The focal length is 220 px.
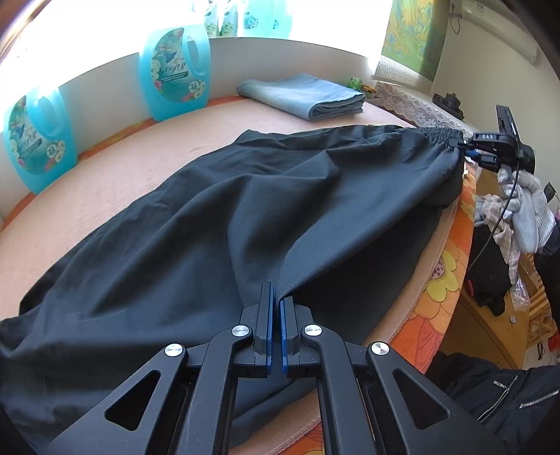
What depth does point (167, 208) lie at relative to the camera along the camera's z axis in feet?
0.630

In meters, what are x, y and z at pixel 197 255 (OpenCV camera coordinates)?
(-0.062, 0.018, 0.161)

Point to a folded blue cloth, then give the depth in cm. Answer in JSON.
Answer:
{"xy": [305, 95], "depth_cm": 42.0}

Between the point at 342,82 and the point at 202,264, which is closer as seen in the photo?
the point at 202,264

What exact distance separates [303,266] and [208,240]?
0.269 feet

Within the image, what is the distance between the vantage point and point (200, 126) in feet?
1.126

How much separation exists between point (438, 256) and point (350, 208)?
123 millimetres

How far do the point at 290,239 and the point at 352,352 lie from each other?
117mm

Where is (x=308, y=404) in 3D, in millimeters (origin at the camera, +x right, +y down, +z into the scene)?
(21, 112, 106)

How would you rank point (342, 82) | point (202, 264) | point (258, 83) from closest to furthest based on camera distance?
1. point (202, 264)
2. point (258, 83)
3. point (342, 82)

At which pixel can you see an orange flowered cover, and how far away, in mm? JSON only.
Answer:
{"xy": [445, 273], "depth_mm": 179}

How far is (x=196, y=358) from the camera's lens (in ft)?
0.207

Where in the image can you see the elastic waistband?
(438, 135)

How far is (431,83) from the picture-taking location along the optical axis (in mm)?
1229

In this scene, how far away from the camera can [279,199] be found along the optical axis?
190 mm

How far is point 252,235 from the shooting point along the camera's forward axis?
0.168 metres

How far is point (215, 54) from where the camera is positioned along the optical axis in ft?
1.247

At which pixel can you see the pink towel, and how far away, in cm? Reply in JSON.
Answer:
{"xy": [105, 182], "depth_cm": 23.5}

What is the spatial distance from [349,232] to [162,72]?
0.444 m

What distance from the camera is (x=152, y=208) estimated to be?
189mm
